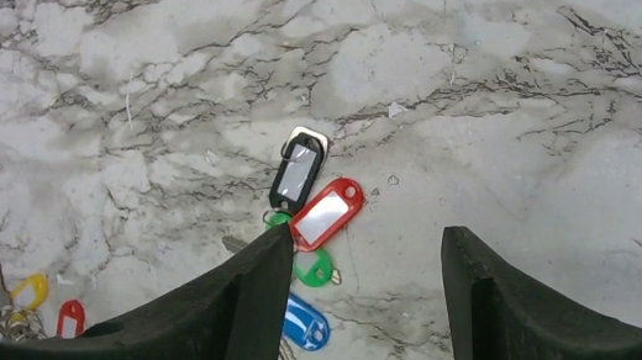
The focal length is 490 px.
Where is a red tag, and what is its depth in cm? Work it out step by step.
Pixel: (338, 202)
Edge pixels: (312, 199), (339, 228)
Size in pixels = √((339 − 312)² + (228 − 199)²) = 40 px
Real size ≈ 2.2 cm
Depth = focal length × real size ÷ size in pixels = 490 × 2.2 ÷ 40 = 26.9 cm
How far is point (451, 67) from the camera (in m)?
0.24
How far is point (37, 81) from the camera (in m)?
0.36
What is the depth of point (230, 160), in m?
0.29
